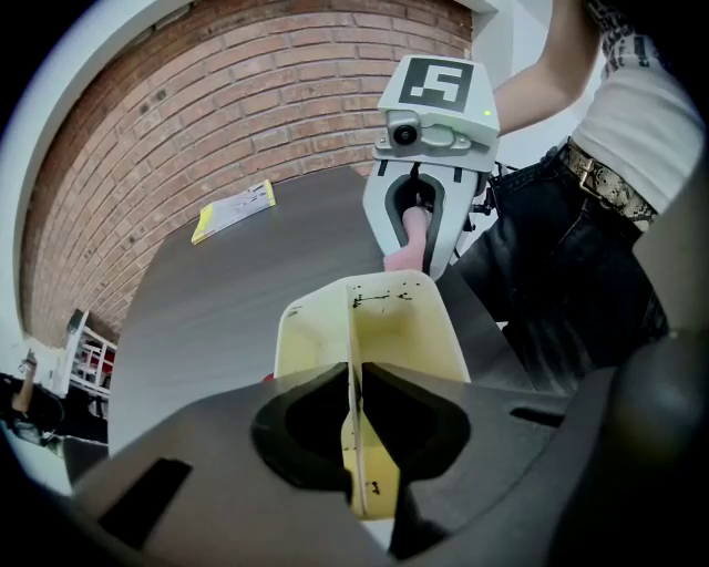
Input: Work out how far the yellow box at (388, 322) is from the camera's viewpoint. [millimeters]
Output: Approximately 136 mm
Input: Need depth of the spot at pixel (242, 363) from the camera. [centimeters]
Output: Approximately 18.2 cm
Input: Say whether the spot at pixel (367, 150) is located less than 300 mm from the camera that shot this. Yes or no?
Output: No
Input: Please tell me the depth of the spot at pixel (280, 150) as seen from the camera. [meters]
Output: Approximately 0.437 m
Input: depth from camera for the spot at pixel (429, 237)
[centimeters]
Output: Approximately 12.5 cm
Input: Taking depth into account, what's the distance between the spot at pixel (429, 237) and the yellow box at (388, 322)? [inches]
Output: Approximately 3.0 in
